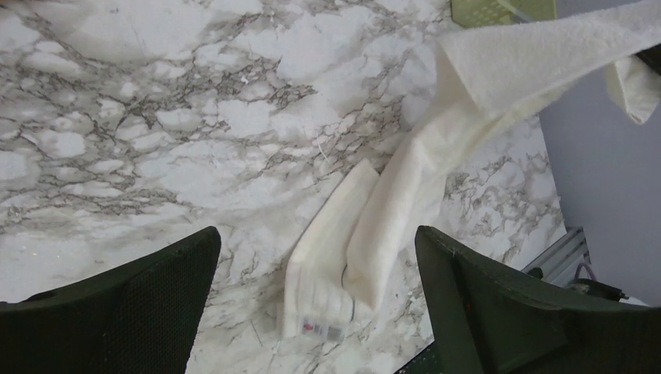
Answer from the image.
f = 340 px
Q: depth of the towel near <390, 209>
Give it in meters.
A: 0.385 meters
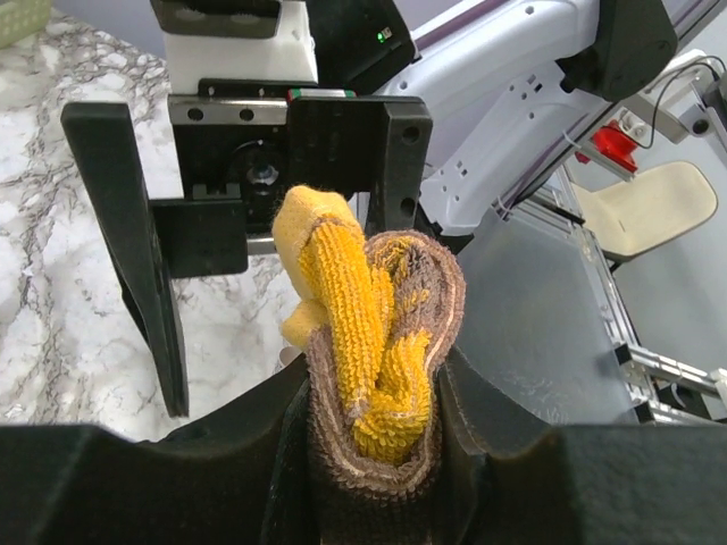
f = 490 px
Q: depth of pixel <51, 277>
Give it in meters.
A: 0.445 meters
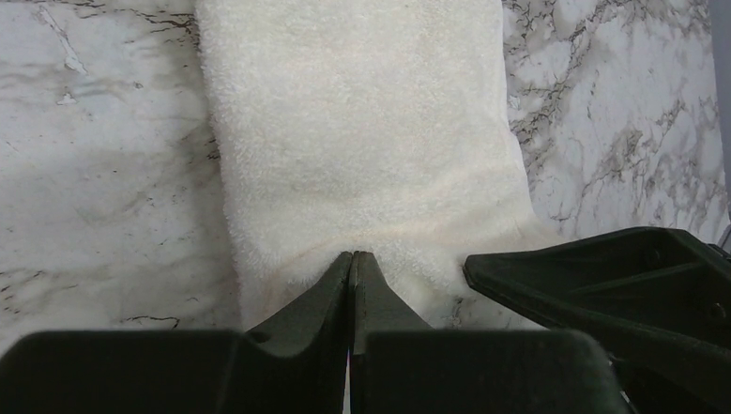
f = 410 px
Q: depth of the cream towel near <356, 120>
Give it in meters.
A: 0.150 meters
